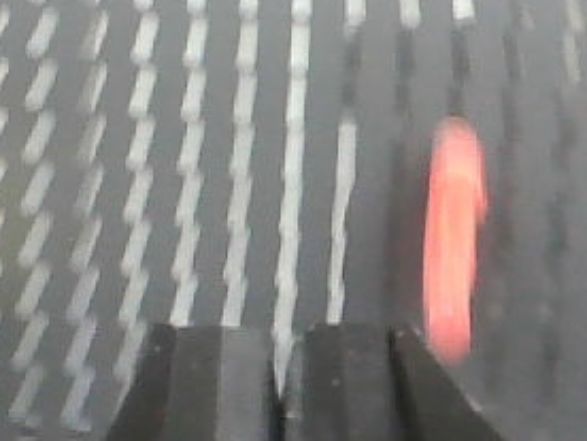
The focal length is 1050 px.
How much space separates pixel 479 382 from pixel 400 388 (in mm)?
210

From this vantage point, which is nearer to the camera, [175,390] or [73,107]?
[175,390]

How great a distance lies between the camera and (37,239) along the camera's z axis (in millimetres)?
320

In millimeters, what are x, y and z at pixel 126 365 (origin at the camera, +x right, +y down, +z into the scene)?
(-51, 44, 324)

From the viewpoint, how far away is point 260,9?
302 millimetres

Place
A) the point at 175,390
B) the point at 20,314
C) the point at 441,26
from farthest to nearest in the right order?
the point at 20,314, the point at 441,26, the point at 175,390

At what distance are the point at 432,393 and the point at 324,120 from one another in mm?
212

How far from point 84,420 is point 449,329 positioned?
11.5cm

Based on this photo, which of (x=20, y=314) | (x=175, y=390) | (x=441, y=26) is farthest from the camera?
(x=20, y=314)

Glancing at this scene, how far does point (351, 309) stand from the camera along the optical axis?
31.5 centimetres

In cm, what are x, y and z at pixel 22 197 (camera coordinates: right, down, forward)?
(-8.2, -0.7, 31.8)

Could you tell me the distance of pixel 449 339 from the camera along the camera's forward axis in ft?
1.001

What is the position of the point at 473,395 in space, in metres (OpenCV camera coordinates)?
(0.051, 0.049, 0.308)

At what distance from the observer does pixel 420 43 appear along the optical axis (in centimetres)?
30.0

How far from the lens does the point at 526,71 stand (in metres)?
0.299

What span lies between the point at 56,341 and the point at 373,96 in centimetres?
12.1

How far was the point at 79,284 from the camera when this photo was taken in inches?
12.65

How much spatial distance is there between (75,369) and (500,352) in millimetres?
127

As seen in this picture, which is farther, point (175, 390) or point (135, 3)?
point (135, 3)

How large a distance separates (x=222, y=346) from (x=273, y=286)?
210mm

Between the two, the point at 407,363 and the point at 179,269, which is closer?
the point at 407,363

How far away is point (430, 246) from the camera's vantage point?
0.995 ft

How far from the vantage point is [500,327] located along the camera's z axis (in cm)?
30.9
